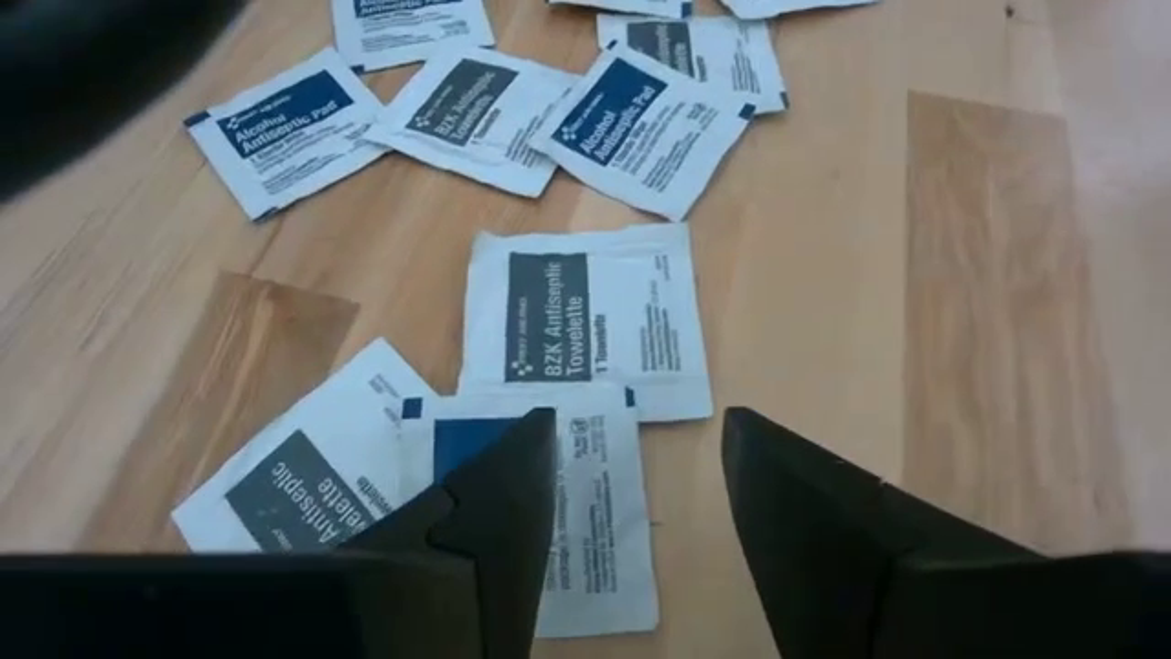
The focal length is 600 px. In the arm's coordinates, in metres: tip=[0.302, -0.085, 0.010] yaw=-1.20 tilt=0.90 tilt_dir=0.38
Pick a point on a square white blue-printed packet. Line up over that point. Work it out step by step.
Square white blue-printed packet: at (604, 517)
Where the gripper would land: (639, 468)
Error right in the picture ≈ -0.008 m
Error up in the picture ≈ -0.010 m
Picture right, in the arm's axes = (cos(yaw), sin(yaw)) = (cos(-1.20), sin(-1.20)) = (0.362, -0.932)
Picture up, in the arm's axes = (-sin(yaw), cos(yaw)) = (0.932, 0.362)
Move = error right × picture right + error up × picture up = -0.008 × (0.362, -0.932) + (-0.010) × (0.932, 0.362) = (-0.012, 0.004) m
New position = tip + move = (0.302, -0.085) + (-0.012, 0.004) = (0.290, -0.081) m
Length of the move = √((-0.012)² + 0.004²) = 0.013 m
Already lined up (within 0.02 m)? 0.013 < 0.02, so yes
